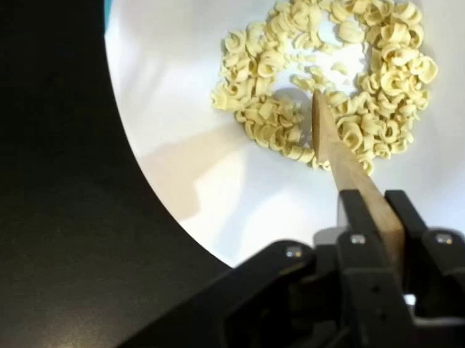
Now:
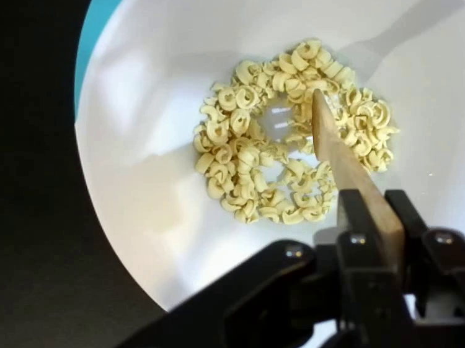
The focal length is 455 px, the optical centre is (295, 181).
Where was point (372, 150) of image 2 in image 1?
[414, 85]
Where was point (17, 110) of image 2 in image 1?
[25, 43]
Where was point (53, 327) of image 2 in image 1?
[74, 271]
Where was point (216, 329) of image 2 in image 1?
on the gripper
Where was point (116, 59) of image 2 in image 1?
out of view
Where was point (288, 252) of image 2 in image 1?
on the gripper
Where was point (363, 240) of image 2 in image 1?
on the gripper
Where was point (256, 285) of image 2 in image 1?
on the gripper
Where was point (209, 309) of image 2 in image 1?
on the gripper
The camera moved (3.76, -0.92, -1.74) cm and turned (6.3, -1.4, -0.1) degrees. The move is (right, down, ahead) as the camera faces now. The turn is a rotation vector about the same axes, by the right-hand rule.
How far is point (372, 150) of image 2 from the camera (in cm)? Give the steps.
In image 1: (414, 85)
Lens distortion: small
Without the rotation = (414, 85) rotated by (-6.3, 1.4, 0.1) degrees = (424, 136)
Disparity in x = 424 - 372 = 52 px
Pixels from centre = 424 - 295 = 129 px
Depth = (focal length * move right - pixels from centre * move ahead) / disparity = (455 * 3.76 - 129 * (-1.74)) / 52 = (1710.8 - (-224.46)) / 52 = 1935.26 / 52 = 37.2 cm
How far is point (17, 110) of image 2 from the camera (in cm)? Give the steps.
In image 1: (25, 43)
Lens distortion: small
Without the rotation = (25, 43) rotated by (-6.3, 1.4, 0.1) degrees = (47, 97)
Disparity in x = 47 - 17 = 30 px
Pixels from centre = 47 - 295 = -248 px
Depth = (focal length * move right - pixels from centre * move ahead) / disparity = (455 * 3.76 - (-248) * (-1.74)) / 30 = (1710.8 - 431.52) / 30 = 1279.28 / 30 = 42.6 cm
